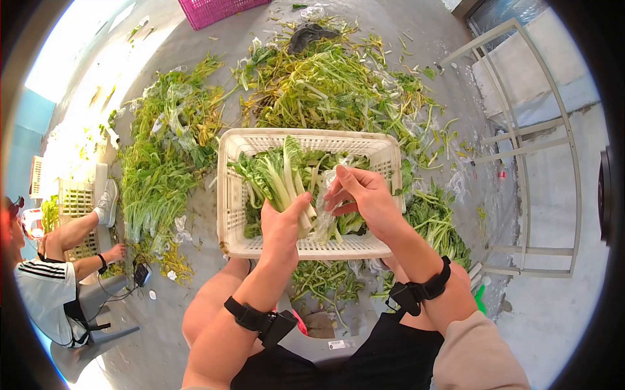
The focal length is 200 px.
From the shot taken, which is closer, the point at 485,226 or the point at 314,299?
the point at 314,299

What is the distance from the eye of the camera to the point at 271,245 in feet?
0.916

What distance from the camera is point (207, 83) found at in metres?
0.808

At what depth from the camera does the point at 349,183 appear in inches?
11.50

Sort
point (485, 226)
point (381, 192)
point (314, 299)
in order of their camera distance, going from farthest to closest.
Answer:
point (485, 226) > point (314, 299) > point (381, 192)

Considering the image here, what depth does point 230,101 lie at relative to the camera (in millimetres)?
828

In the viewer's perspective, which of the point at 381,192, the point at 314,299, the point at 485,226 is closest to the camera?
the point at 381,192

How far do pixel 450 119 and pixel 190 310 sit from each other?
1421 millimetres

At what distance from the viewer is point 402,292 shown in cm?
27.1

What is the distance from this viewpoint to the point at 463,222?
0.897 metres

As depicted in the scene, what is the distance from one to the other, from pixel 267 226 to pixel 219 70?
0.964 metres

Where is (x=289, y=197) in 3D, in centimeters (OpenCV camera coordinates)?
(-3.5, 0.3, 33.4)

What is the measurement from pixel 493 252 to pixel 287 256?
146.8cm

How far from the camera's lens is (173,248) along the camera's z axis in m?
0.774

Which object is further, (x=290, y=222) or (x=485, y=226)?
(x=485, y=226)

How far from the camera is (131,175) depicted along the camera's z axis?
2.068ft

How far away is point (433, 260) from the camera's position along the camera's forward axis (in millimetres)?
257

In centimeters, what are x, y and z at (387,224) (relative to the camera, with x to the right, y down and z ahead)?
(11.2, 4.0, 27.2)

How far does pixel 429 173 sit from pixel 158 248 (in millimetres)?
1398

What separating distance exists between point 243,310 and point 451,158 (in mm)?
1180

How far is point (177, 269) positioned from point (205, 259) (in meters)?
0.185

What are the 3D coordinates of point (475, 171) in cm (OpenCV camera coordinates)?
(103.3, -15.2, 92.2)
